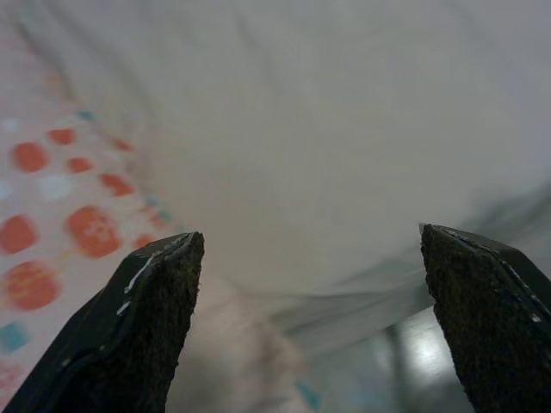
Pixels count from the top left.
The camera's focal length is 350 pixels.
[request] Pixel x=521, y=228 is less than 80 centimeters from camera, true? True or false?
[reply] true
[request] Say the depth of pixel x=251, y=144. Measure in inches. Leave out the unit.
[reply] 16.7
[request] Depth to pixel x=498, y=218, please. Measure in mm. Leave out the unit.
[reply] 372
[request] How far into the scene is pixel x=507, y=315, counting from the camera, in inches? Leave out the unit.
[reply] 2.6
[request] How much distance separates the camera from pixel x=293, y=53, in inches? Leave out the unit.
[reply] 18.4
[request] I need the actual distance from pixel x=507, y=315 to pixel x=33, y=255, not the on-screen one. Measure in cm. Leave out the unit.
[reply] 28.2
